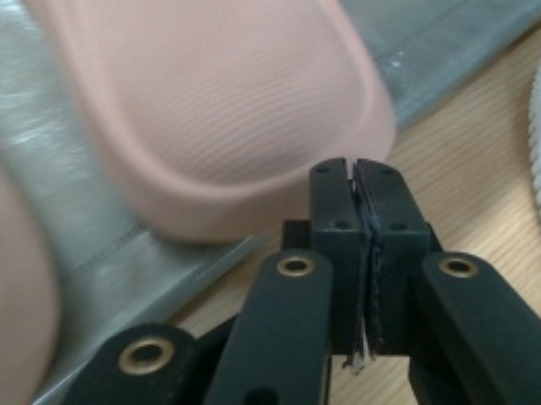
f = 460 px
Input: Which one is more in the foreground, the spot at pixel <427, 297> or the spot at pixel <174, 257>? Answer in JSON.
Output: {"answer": "spot at pixel <427, 297>"}
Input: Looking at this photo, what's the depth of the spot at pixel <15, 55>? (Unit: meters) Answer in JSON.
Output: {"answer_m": 0.180}
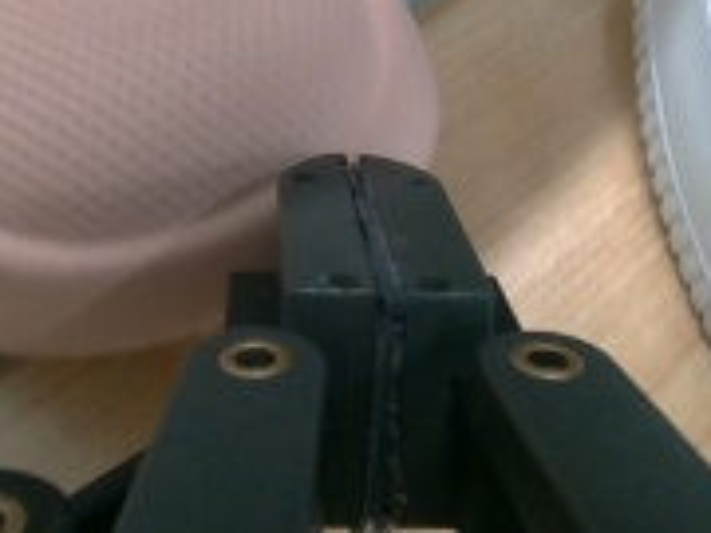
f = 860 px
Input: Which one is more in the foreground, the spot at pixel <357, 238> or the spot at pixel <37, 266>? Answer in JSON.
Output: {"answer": "spot at pixel <357, 238>"}
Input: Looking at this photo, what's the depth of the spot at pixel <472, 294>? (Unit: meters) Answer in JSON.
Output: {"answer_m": 0.079}
